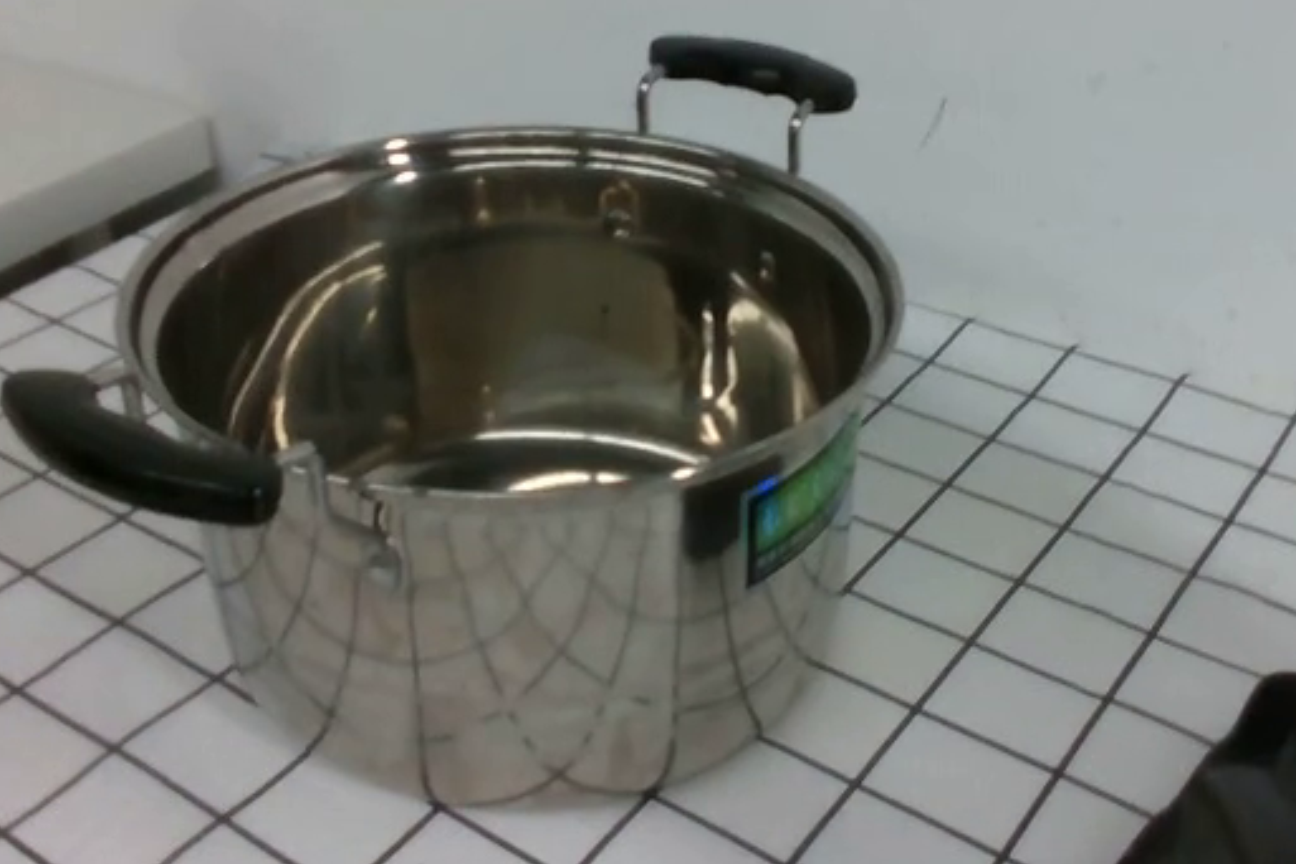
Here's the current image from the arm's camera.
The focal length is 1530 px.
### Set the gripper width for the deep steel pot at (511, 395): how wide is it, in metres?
Around 0.200 metres, I'd say.

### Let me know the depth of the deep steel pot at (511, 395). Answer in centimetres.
Approximately 56.7 centimetres.

